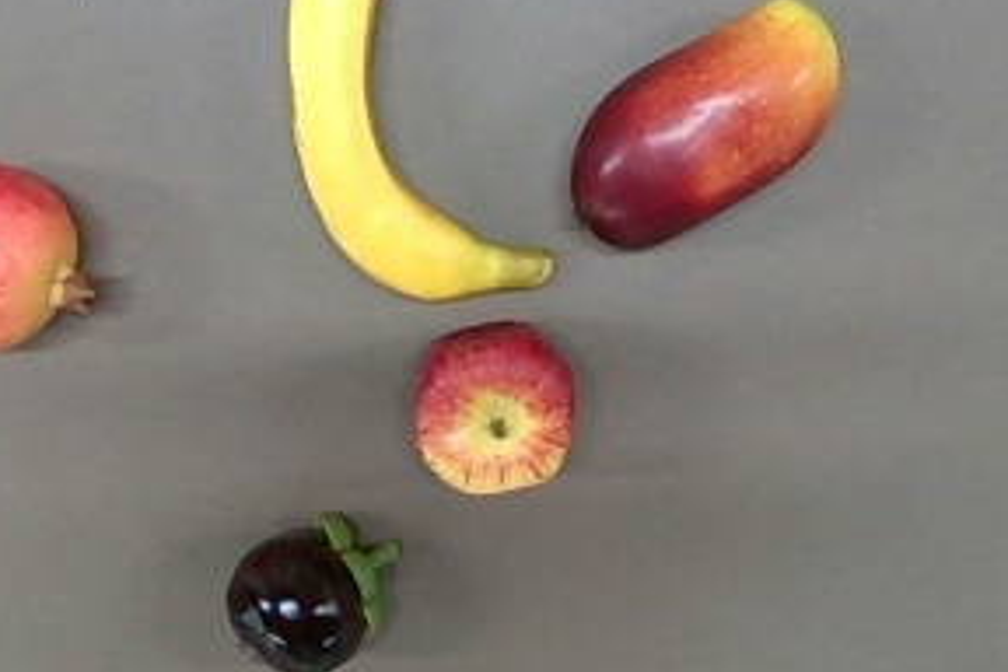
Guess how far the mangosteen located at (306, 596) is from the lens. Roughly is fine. 55 cm
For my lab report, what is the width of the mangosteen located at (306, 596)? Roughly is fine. 6 cm
